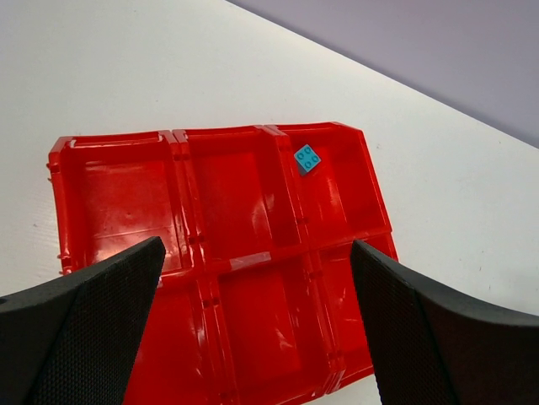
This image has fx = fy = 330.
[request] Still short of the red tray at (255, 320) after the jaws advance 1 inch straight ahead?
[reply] yes
